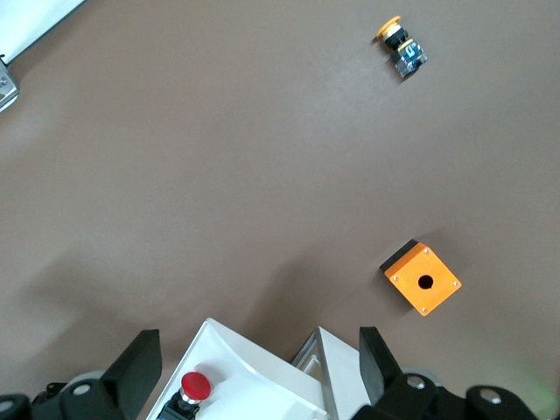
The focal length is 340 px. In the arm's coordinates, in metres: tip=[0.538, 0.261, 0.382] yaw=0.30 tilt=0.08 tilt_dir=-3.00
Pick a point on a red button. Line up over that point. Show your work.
Red button: pixel (197, 388)
Where the gripper would land: (292, 223)
Error right in the picture ≈ -0.106 m
Error up in the picture ≈ -0.170 m
Picture right, in the arm's axes = (cos(yaw), sin(yaw)) = (cos(0.30), sin(0.30)) = (0.955, 0.296)
Picture up, in the arm's axes = (-sin(yaw), cos(yaw)) = (-0.296, 0.955)
Move = error right × picture right + error up × picture up = -0.106 × (0.955, 0.296) + (-0.170) × (-0.296, 0.955) = (-0.051, -0.194) m
New position = tip + move = (0.538, 0.261) + (-0.051, -0.194) = (0.487, 0.067) m
Length of the move = √((-0.051)² + (-0.194)²) = 0.201 m
Already lined up (within 0.02 m)? 0.201 ≥ 0.02, so no
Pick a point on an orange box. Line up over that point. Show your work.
Orange box: pixel (415, 270)
Where the gripper would land: (292, 223)
Error right in the picture ≈ 0.177 m
Error up in the picture ≈ -0.061 m
Picture right, in the arm's axes = (cos(yaw), sin(yaw)) = (cos(0.30), sin(0.30)) = (0.955, 0.296)
Picture up, in the arm's axes = (-sin(yaw), cos(yaw)) = (-0.296, 0.955)
Move = error right × picture right + error up × picture up = 0.177 × (0.955, 0.296) + (-0.061) × (-0.296, 0.955) = (0.187, -0.006) m
New position = tip + move = (0.538, 0.261) + (0.187, -0.006) = (0.725, 0.255) m
Length of the move = √(0.187² + (-0.006)²) = 0.187 m
Already lined up (within 0.02 m)? 0.187 ≥ 0.02, so no
